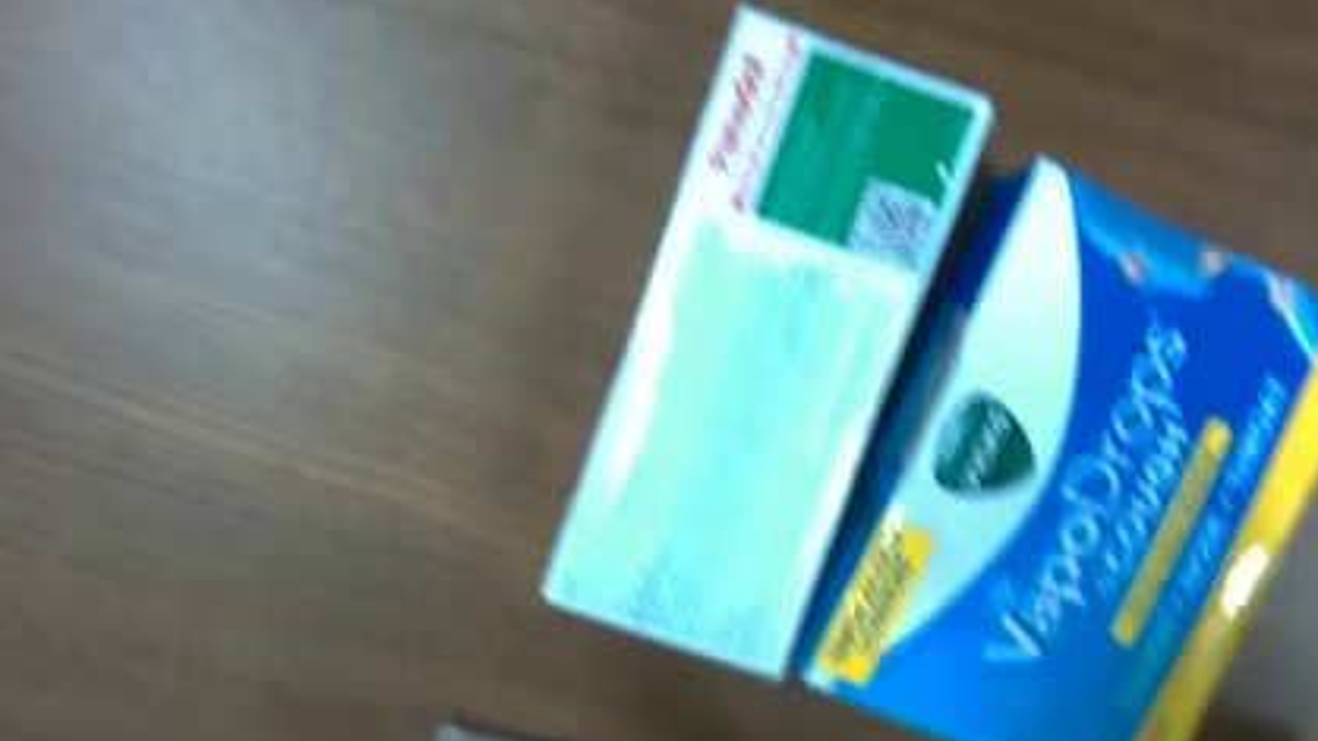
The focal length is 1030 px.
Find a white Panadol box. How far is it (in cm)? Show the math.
Position in the image: (843, 137)
Endpoints: (667, 641), (867, 56)
Apparent size = sqrt((867 - 667)**2 + (641 - 56)**2) = 618 px
True size ~ 11.9 cm
Depth = focal length * true size / apparent size = 1030 * 11.9 / 618 = 19.8 cm
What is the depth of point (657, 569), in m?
0.202
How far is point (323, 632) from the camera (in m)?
0.225
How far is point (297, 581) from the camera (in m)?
0.223
